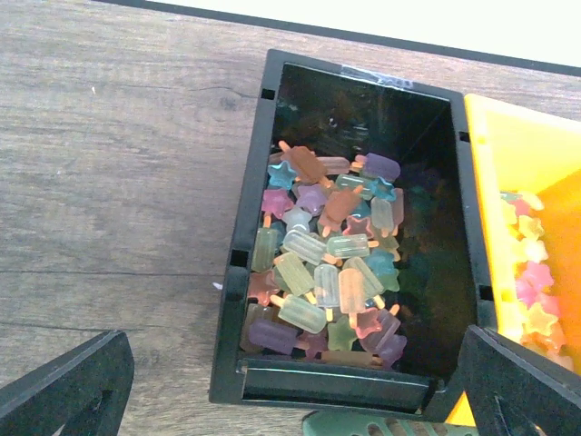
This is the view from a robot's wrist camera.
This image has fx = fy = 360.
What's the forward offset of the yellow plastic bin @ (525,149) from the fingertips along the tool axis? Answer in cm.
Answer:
approx. 16.0 centimetres
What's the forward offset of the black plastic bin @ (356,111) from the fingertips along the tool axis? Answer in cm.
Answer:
approx. 15.7 centimetres
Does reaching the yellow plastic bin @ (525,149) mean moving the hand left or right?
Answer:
right
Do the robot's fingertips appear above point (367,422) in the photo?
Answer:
yes
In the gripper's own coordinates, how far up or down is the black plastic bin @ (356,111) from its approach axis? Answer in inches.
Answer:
up 1.6 inches
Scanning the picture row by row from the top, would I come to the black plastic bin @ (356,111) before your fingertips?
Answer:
yes
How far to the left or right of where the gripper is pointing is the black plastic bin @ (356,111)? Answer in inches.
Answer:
right 1.5 inches
